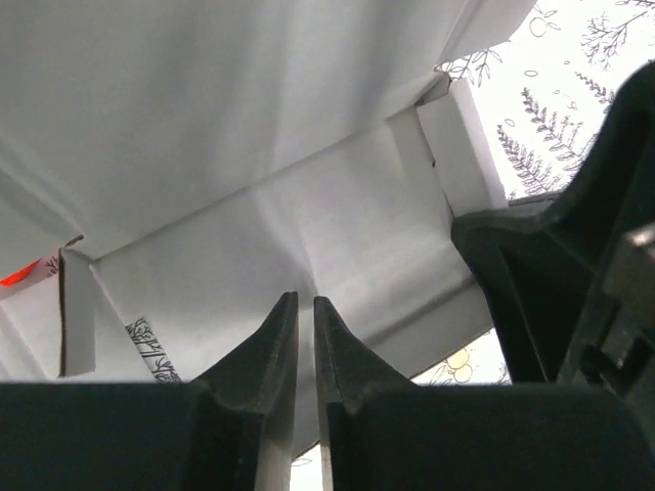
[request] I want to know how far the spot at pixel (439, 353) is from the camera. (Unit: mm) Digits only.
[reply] 166
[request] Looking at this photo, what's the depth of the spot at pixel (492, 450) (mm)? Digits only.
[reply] 31
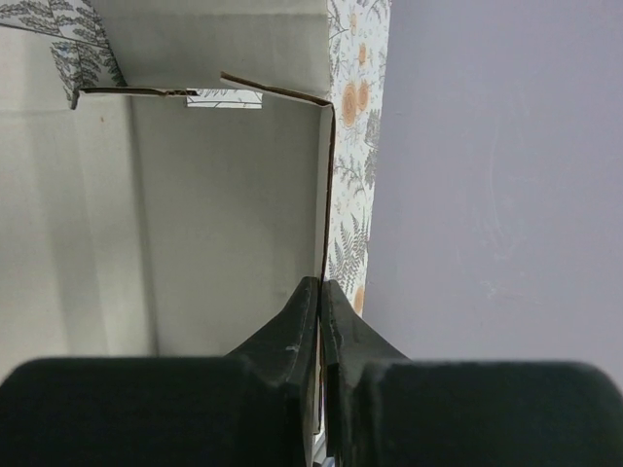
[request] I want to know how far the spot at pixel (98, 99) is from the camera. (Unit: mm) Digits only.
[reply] 152
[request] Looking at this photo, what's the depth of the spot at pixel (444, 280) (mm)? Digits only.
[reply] 555
